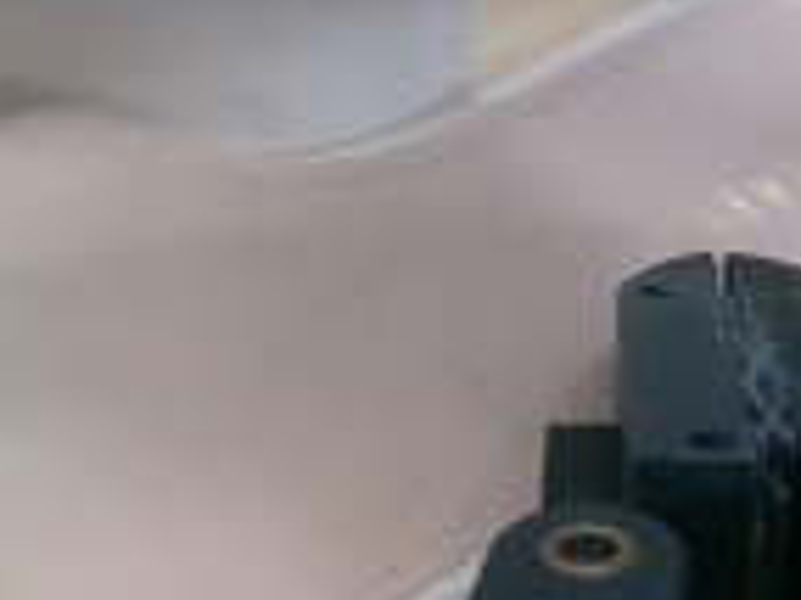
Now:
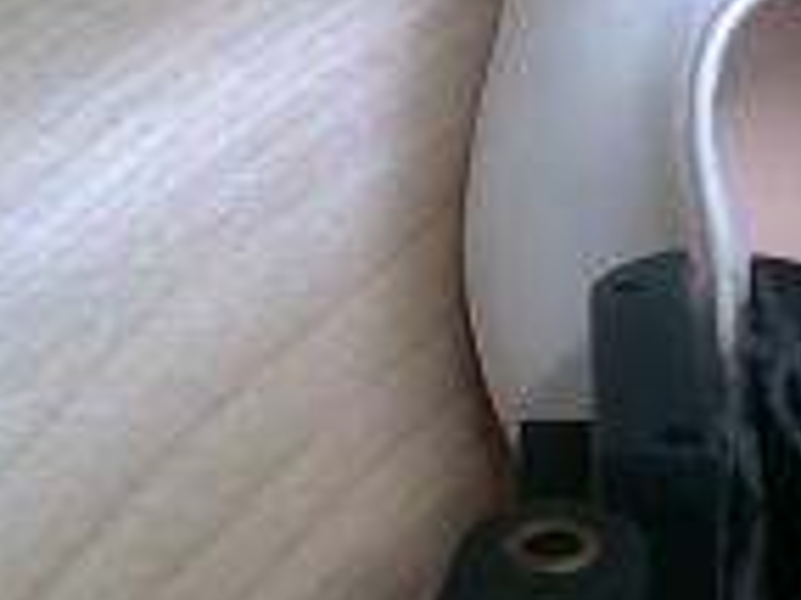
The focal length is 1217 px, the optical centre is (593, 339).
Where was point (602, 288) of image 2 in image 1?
on the gripper
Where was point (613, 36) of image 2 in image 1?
out of view
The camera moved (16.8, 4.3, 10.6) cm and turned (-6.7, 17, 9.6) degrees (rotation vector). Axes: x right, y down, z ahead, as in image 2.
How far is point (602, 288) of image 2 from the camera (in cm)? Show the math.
Same point in image 1: it moves with the camera, so can't triangulate
Depth ≈ 10.1 cm
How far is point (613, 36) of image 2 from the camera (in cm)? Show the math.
Same point in image 1: out of view, so can't triangulate
Depth ≈ 12.8 cm
